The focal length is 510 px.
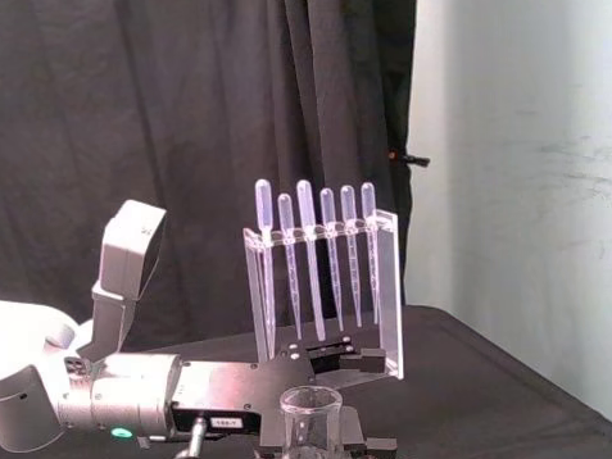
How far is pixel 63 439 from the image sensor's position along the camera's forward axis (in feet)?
1.70

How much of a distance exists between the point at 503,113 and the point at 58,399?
0.96 metres

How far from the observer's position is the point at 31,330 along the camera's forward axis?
0.35m

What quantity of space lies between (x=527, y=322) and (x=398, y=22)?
68.6 cm

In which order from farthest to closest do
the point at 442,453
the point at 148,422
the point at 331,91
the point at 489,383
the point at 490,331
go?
the point at 490,331
the point at 331,91
the point at 489,383
the point at 442,453
the point at 148,422

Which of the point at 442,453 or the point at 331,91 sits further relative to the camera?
the point at 331,91

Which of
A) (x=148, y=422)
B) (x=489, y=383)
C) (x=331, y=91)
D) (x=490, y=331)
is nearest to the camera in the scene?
(x=148, y=422)

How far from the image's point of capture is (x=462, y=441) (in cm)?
46.3

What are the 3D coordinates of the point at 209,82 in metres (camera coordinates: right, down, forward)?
(-0.219, -0.333, 1.145)

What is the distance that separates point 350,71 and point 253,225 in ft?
1.47

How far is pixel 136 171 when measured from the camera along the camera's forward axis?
1186mm

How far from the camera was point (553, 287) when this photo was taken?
37.27 inches

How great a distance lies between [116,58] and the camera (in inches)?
44.55

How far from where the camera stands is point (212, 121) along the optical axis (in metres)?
1.16

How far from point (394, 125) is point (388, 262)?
0.66m

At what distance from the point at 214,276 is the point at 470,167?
0.66m

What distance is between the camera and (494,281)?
1.13m

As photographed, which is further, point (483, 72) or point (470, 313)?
point (470, 313)

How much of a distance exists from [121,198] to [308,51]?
0.57 metres

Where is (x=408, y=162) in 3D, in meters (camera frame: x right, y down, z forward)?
(0.241, -0.158, 1.213)

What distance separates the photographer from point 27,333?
34.9 cm

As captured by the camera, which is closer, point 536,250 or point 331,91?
point 331,91

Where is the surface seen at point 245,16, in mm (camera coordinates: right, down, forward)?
(-130, -456, 1086)
